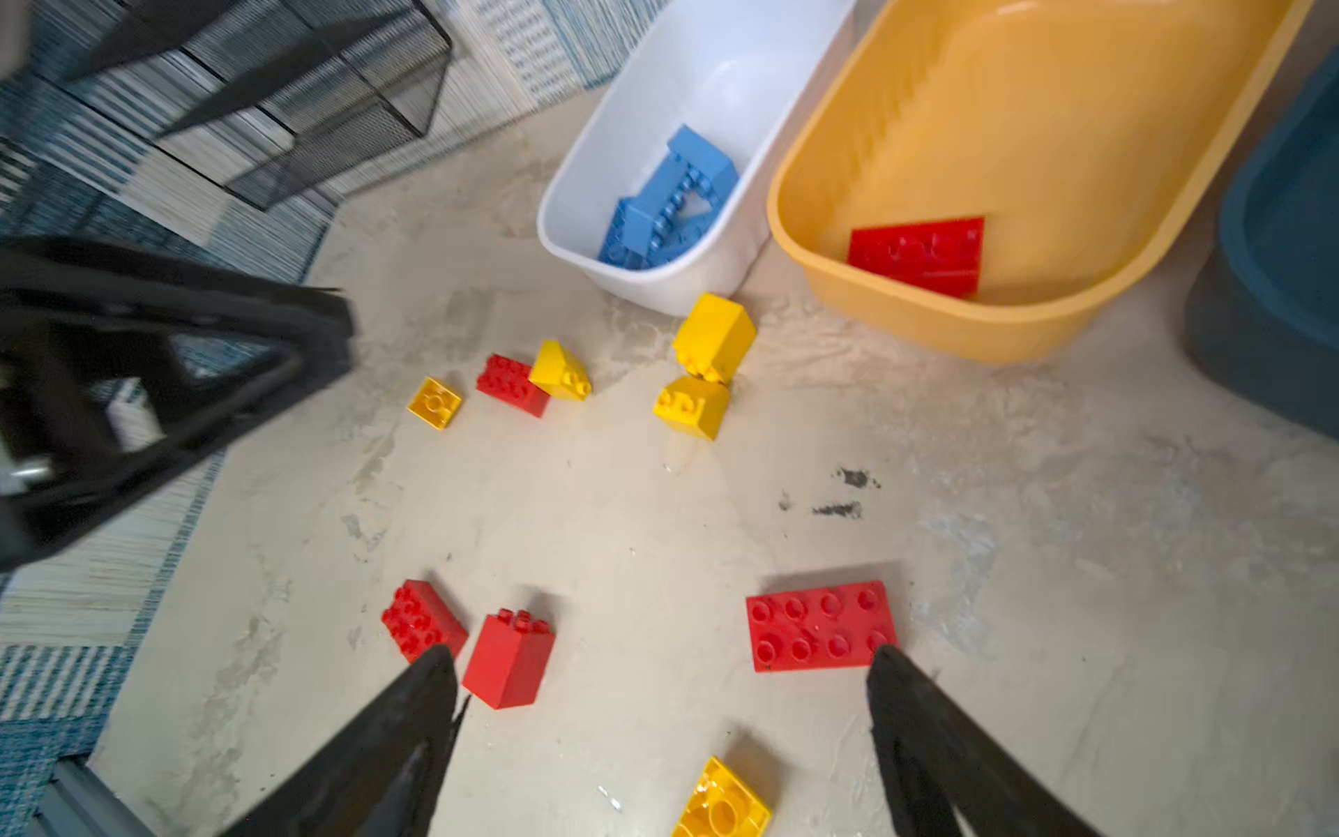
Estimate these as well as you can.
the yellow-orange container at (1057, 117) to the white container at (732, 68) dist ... 240mm
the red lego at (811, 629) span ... 63mm
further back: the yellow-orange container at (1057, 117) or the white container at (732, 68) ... the white container
